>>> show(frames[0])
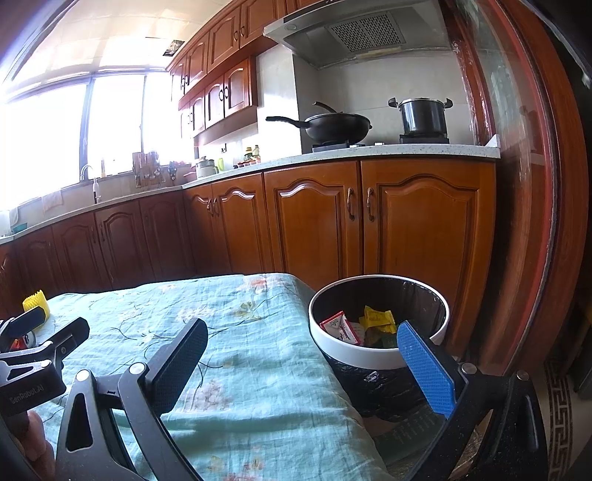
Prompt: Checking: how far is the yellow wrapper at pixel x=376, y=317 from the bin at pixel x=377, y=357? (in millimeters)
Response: The actual distance between the yellow wrapper at pixel x=376, y=317 and the bin at pixel x=377, y=357 is close to 159 mm.

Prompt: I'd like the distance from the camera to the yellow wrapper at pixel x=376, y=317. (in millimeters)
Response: Seen from the camera, the yellow wrapper at pixel x=376, y=317 lies at a depth of 379 mm.

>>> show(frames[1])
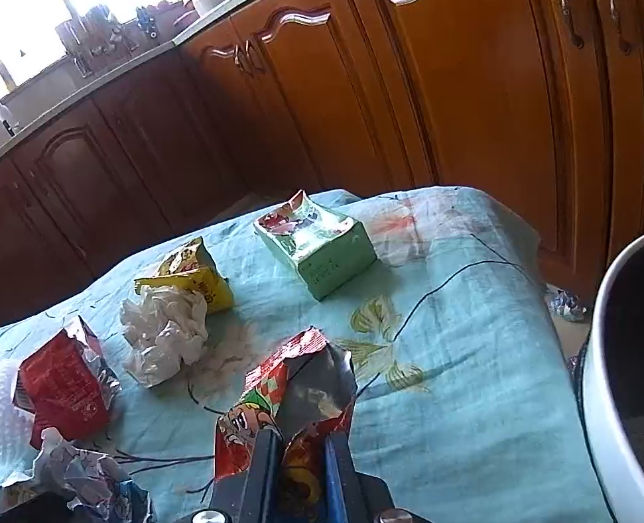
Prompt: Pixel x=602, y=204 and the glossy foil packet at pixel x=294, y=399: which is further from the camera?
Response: Of pixel x=602, y=204 and the glossy foil packet at pixel x=294, y=399, the more distant from the viewpoint is pixel x=602, y=204.

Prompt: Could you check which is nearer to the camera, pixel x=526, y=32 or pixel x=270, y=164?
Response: The nearer to the camera, of pixel x=526, y=32 and pixel x=270, y=164, is pixel x=526, y=32.

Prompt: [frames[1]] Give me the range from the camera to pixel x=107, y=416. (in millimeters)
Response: Along the camera's viewing axis, pixel x=107, y=416 is 222 mm out.

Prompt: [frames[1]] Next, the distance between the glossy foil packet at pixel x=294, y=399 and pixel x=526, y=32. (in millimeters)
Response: The Euclidean distance from the glossy foil packet at pixel x=294, y=399 to pixel x=526, y=32 measures 631 mm.

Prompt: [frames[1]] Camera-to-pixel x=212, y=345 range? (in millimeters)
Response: From the lens, pixel x=212, y=345 is about 256 mm away.

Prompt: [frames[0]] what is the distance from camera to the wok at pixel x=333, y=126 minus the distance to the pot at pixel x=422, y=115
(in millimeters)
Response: Along the viewing axis, the wok at pixel x=333, y=126 lies beyond the pot at pixel x=422, y=115 by 213 mm.

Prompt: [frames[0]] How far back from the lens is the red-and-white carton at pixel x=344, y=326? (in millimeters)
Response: The distance from the camera to the red-and-white carton at pixel x=344, y=326 is 275 mm.

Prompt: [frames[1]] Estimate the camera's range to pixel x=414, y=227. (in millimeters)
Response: The distance from the camera to pixel x=414, y=227 comes out to 278 mm.

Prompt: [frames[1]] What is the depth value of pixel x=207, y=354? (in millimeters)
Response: The depth of pixel x=207, y=354 is 249 mm.

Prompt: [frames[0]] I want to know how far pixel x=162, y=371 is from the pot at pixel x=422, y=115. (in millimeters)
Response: Straight-line distance, pixel x=162, y=371 to the pot at pixel x=422, y=115: 1022 mm.

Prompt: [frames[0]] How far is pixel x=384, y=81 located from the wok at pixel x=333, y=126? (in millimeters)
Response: The 3D distance between pixel x=384, y=81 and the wok at pixel x=333, y=126 comes to 574 mm.

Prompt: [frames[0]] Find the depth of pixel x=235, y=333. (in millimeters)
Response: In camera coordinates, pixel x=235, y=333 has a depth of 313 mm.

